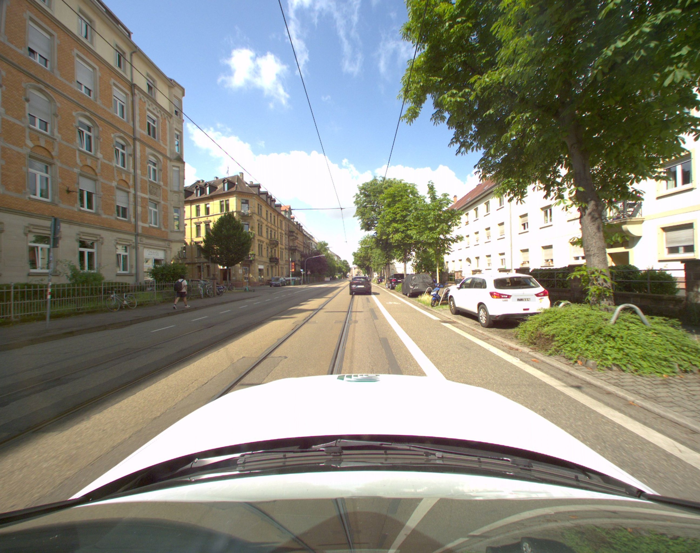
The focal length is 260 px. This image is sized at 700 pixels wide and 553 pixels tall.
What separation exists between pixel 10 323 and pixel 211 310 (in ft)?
20.1

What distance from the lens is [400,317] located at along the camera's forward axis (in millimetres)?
9869

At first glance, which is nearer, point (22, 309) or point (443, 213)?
point (22, 309)

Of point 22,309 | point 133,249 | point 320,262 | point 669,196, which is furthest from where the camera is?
point 320,262

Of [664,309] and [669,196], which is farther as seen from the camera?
[669,196]

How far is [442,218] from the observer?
46.2 ft

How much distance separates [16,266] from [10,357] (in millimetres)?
12831

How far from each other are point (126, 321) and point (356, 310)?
29.4 feet

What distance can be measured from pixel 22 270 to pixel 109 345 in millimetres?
13679

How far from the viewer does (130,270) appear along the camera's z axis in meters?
20.2

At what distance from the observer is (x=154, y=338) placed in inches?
276

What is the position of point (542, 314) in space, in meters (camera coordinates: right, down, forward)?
(4.18, 0.86, 5.81)

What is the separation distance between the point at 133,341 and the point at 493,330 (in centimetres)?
958

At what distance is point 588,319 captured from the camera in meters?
4.83

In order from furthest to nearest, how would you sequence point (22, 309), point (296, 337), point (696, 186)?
point (696, 186), point (22, 309), point (296, 337)

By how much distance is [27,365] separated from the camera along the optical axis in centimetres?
499

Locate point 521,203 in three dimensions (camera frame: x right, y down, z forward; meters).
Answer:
(5.22, -2.22, 8.20)

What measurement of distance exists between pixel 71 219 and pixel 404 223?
23.3m

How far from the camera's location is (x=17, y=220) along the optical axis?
13.5 metres

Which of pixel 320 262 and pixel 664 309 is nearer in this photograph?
pixel 664 309

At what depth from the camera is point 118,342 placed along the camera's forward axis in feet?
22.0

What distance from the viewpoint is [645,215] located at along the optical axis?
43.2 ft

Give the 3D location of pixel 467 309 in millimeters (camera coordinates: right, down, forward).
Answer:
(3978, 1197, 9232)
